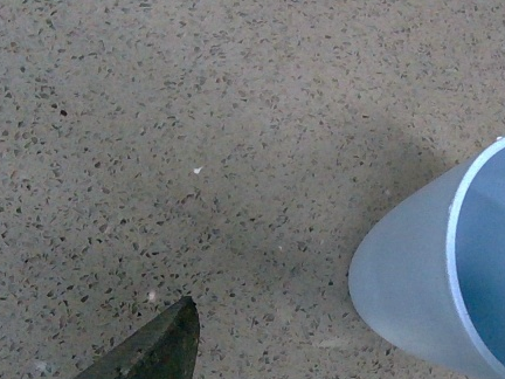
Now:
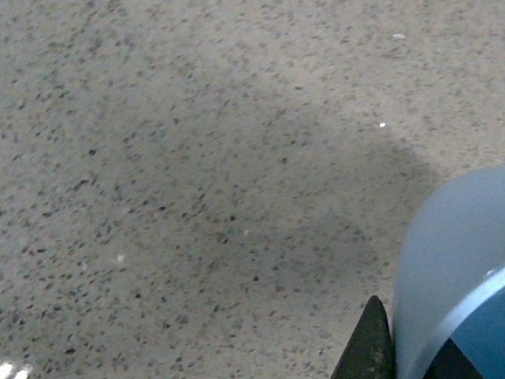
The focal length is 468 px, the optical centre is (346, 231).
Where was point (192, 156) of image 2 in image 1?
[278, 174]
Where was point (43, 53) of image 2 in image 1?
[160, 88]
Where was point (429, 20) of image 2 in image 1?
[478, 57]
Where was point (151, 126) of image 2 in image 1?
[244, 149]
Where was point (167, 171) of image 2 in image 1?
[258, 187]
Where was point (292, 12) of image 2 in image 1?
[360, 52]
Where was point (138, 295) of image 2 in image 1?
[233, 294]
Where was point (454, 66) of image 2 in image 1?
[501, 96]
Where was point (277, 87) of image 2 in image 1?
[348, 115]
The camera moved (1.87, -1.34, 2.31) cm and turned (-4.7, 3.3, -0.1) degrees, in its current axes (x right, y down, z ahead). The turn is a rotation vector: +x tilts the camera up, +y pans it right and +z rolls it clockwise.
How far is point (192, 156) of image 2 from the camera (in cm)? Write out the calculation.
Same point in image 1: (278, 174)
Lens distortion: small
Without the rotation = (278, 174) rotated by (4.7, -3.3, 0.1) degrees = (249, 134)
Parallax in x = 249 − 192 = 57 px
Pixels from centre = 249 − 346 = -97 px
Depth = (focal length × move right − pixels from centre × move ahead) ÷ parallax = (468 × 1.87 − (-97) × 2.31) ÷ 57 = (875.16 − (-224.07)) ÷ 57 = 1099.23 ÷ 57 = 19.3 cm
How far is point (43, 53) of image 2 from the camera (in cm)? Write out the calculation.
Same point in image 1: (160, 88)
Lens distortion: small
Without the rotation = (160, 88) rotated by (4.7, -3.3, 0.1) degrees = (122, 40)
Parallax in x = 122 − 43 = 79 px
Pixels from centre = 122 − 346 = -224 px
Depth = (focal length × move right − pixels from centre × move ahead) ÷ parallax = (468 × 1.87 − (-224) × 2.31) ÷ 79 = (875.16 − (-517.44)) ÷ 79 = 1392.6 ÷ 79 = 17.6 cm
